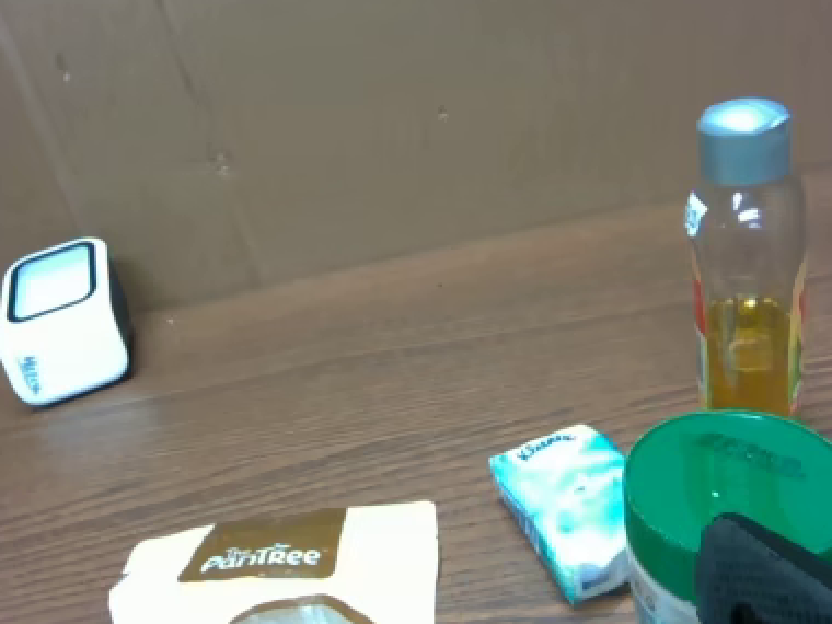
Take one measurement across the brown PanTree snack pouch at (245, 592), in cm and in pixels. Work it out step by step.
Actual size ≈ 14.8 cm
Opposite edges: (112, 592), (434, 592)
Size in the image = 434 − 112 = 322 px
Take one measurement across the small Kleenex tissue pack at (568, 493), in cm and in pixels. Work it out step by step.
Actual size ≈ 7.6 cm
Opposite edges: (544, 435), (610, 590)
Size in the image = √((610 − 544)² + (590 − 435)²) = 168 px
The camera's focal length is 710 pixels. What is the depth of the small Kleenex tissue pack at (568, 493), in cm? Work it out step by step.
Depth = focal length × actual size ÷ size in the image = 710 × 7.6 ÷ 168 = 32.1 cm
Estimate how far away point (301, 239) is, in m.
0.635
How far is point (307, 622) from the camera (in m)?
0.278
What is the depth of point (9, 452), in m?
0.509
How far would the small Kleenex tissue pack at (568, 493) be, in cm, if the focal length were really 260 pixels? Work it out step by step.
Depth = focal length × actual size ÷ size in the image = 260 × 7.6 ÷ 168 = 11.8 cm
